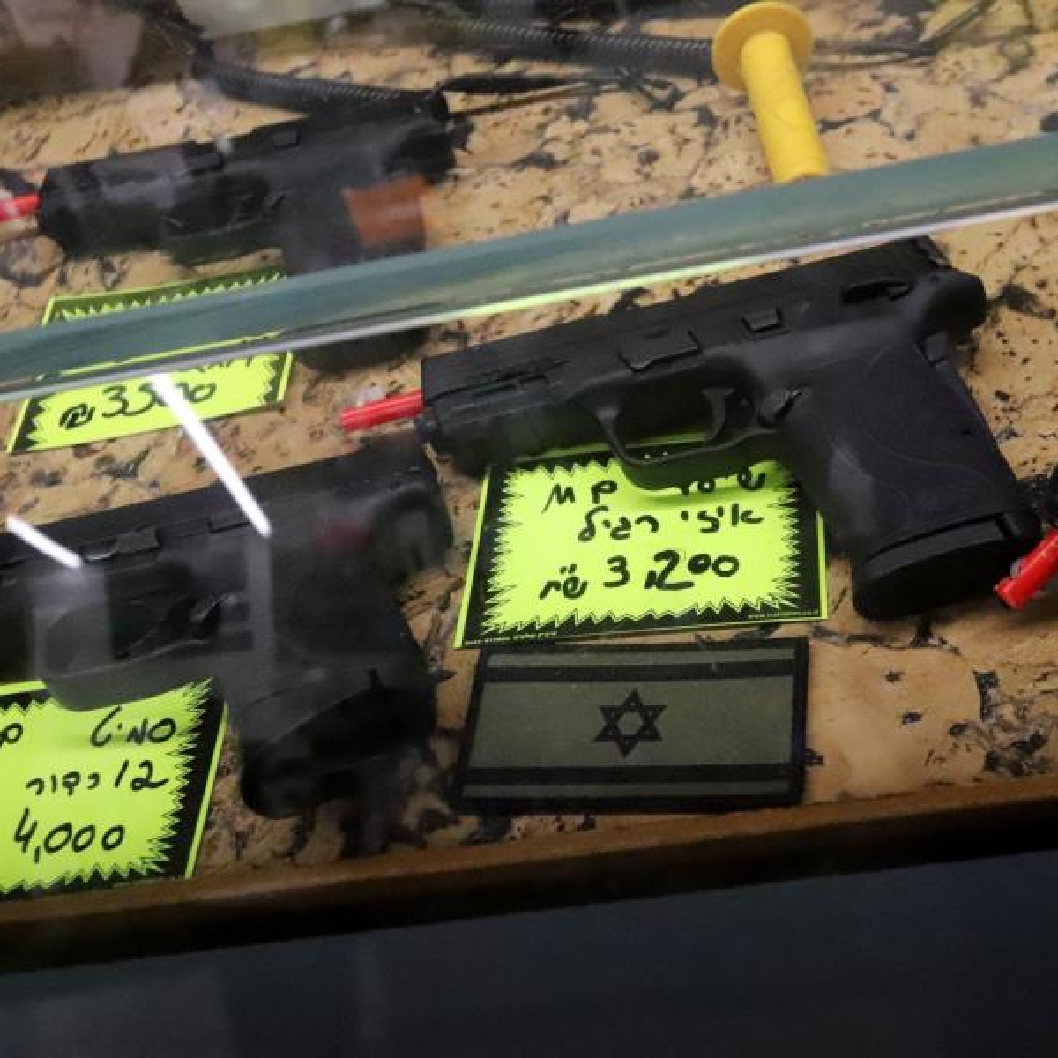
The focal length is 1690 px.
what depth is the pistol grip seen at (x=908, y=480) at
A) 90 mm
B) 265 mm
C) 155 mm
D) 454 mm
D
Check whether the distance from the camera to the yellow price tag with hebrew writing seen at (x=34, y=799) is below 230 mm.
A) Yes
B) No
B
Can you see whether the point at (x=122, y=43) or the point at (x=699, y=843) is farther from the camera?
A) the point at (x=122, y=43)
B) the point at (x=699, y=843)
A
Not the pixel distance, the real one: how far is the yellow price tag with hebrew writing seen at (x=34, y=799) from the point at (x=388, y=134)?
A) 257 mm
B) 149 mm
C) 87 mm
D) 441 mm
A
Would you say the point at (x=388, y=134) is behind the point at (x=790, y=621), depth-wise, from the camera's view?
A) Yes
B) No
A
